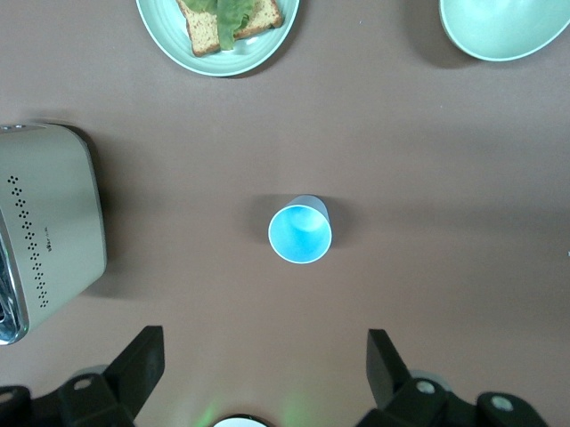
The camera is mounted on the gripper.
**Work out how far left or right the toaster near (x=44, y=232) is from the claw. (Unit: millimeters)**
287 millimeters left

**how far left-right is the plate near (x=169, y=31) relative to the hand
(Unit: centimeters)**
13.8 centimeters left

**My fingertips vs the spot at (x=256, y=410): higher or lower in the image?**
higher

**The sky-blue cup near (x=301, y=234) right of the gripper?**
yes

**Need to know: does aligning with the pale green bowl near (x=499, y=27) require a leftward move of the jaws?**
no

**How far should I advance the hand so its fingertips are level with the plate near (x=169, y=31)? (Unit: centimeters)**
~28.8 centimeters

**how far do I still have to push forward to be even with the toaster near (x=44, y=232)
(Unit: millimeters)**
~256 millimeters

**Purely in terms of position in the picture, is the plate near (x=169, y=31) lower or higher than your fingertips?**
higher

